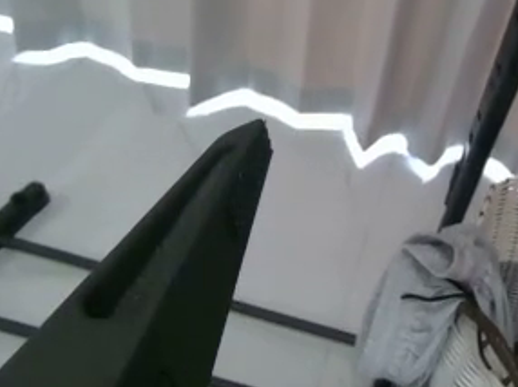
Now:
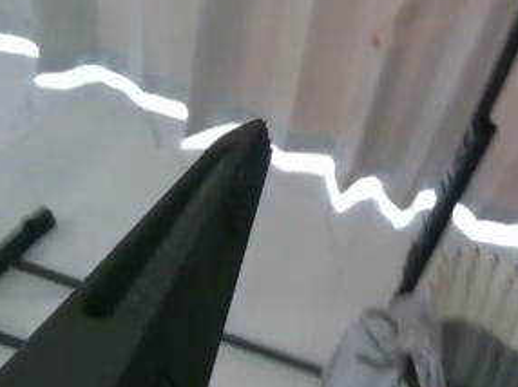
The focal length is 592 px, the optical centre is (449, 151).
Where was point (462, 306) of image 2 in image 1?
[514, 243]
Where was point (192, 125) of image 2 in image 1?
[196, 94]
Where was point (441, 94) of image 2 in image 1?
[462, 31]
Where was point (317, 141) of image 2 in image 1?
[333, 98]
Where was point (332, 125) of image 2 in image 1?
[347, 78]
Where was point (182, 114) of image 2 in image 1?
[182, 83]
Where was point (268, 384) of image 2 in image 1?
[297, 357]
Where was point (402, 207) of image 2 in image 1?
[430, 162]
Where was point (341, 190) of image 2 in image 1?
[363, 147]
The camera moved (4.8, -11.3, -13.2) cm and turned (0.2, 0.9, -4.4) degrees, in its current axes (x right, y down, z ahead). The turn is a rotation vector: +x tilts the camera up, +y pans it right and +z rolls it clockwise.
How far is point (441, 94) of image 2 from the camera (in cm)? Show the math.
Same point in image 1: (462, 31)
Lens distortion: small
Without the rotation = (462, 31) rotated by (-0.2, -0.9, 4.4) degrees = (462, 34)
Disparity in y = 34 - 94 = -60 px
Pixels from centre = 34 - 151 = -117 px
Depth = (focal length × move down - pixels from centre × move ahead) / disparity = (592 × (-11.3) - (-117) × (-13.2)) / (-60) = (-6689.6 - 1544.4) / (-60) = -8234 / (-60) = 137.2 cm
